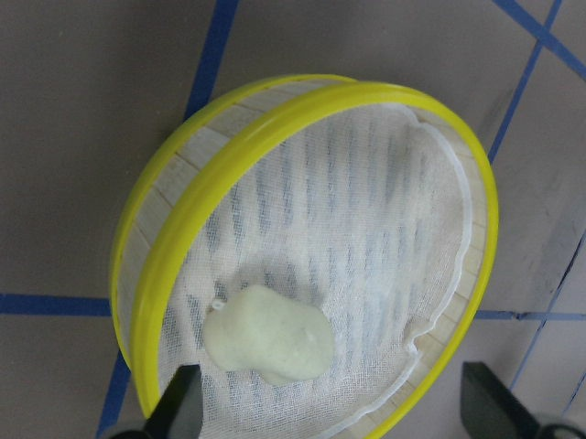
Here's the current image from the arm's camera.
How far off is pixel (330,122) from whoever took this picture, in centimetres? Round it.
21 cm.
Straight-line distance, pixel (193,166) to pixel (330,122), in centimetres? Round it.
8 cm.
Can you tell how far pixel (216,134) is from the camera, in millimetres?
172 mm.
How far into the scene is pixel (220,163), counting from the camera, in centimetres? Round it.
15 cm.
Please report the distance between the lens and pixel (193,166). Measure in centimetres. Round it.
16 cm.
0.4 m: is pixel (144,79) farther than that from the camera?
No.
